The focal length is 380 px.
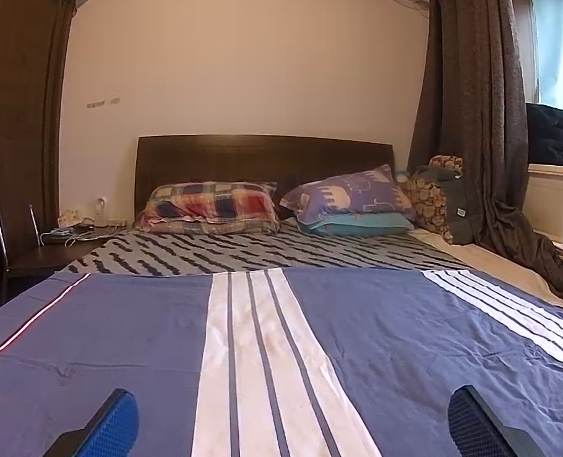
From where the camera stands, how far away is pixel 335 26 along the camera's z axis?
209.2 cm

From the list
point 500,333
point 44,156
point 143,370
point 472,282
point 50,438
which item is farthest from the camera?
point 44,156

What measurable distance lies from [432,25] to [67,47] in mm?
2228

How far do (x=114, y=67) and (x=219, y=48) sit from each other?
63.6cm

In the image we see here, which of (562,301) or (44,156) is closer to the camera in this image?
(562,301)

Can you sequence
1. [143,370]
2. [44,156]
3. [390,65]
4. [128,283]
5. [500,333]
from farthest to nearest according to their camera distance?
1. [390,65]
2. [44,156]
3. [128,283]
4. [500,333]
5. [143,370]

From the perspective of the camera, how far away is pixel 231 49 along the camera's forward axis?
81.27 inches

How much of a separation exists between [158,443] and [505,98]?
1743mm

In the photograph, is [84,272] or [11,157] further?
[11,157]

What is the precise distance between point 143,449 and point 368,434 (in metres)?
0.25

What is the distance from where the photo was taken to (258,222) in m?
1.74

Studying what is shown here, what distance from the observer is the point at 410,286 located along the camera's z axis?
1002 mm

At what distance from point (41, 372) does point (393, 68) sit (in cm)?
232.8

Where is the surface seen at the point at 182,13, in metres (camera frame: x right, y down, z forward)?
(-0.597, -1.319, 1.993)

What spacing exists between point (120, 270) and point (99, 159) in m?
1.25

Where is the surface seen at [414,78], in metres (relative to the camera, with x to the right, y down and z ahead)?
(0.816, -0.971, 2.175)

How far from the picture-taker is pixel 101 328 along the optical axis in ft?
2.17

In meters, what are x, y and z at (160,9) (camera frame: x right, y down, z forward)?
(-0.732, -1.358, 1.972)

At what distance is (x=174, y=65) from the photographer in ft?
6.70

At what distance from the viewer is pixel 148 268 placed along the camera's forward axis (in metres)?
1.16

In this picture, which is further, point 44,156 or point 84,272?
point 44,156

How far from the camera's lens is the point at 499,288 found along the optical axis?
1.01 m

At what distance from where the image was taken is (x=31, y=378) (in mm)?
458
